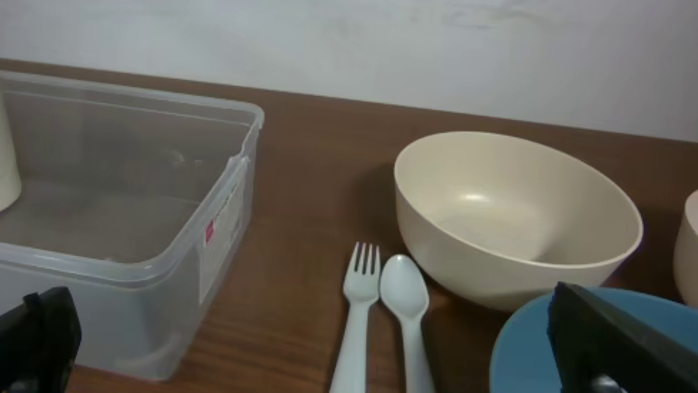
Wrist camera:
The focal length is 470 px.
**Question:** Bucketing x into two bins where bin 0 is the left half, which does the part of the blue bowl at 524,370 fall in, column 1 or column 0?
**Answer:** Column 1.

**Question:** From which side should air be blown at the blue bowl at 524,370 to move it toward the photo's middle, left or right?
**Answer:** Right.

